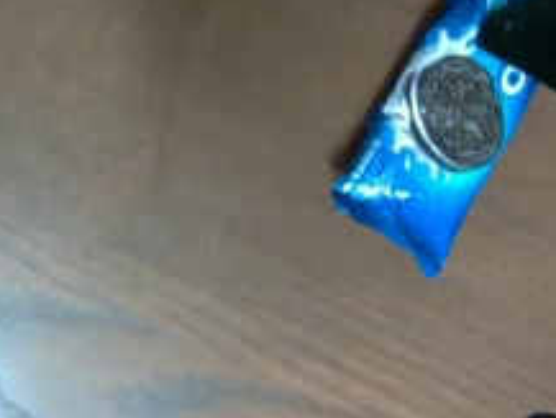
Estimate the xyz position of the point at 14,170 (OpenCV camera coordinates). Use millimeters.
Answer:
(-114, -17, 348)

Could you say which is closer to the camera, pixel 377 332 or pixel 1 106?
pixel 1 106

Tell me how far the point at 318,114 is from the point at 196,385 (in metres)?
0.13

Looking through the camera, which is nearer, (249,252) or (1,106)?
(1,106)

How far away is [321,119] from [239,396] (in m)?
0.13

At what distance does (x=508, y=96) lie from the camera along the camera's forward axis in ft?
1.22

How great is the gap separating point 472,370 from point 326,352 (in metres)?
0.07

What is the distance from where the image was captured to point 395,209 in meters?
0.37

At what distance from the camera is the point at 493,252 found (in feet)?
1.32

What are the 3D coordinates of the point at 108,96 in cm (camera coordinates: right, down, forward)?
(-7.4, -5.0, 35.9)

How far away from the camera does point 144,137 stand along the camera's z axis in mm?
363

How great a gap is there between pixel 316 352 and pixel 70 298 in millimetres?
111

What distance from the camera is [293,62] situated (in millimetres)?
379

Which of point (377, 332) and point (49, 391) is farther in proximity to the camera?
point (377, 332)

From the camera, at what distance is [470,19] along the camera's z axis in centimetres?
37.1

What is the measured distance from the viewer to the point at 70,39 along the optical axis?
0.35 meters

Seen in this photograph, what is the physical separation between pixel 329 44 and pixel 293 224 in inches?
3.23

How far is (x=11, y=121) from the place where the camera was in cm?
34.8

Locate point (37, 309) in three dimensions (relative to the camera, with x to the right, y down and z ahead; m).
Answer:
(-0.104, 0.044, 0.351)

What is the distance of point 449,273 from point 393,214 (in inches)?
1.86

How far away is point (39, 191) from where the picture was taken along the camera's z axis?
13.83 inches
